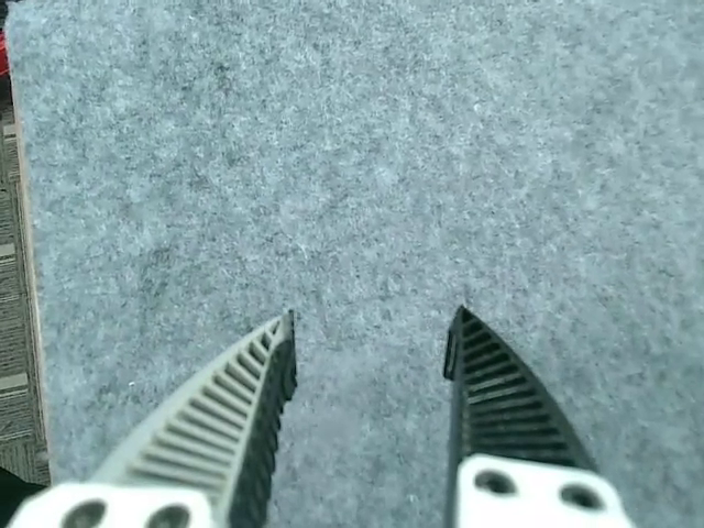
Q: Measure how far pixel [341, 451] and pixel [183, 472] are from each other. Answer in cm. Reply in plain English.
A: Around 10.5 cm, point to point.
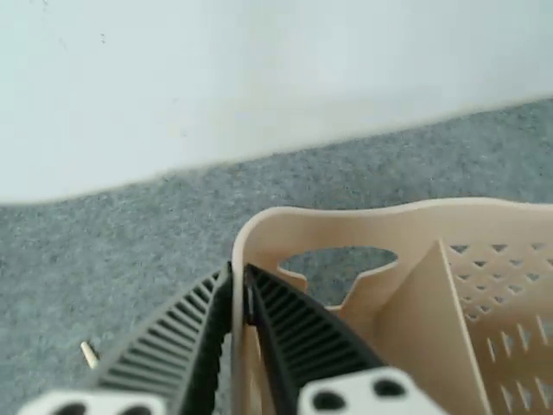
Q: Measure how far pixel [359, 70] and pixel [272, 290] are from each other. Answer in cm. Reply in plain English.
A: Around 26.1 cm, point to point.
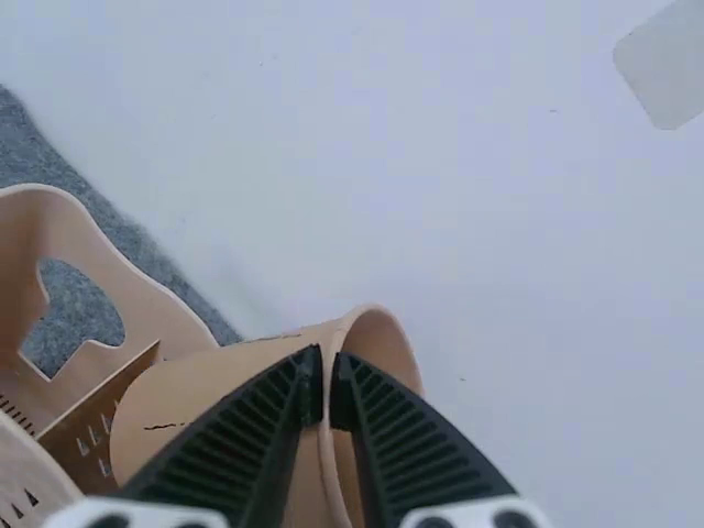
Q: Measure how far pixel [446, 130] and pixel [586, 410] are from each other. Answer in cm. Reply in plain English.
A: Around 23.8 cm, point to point.
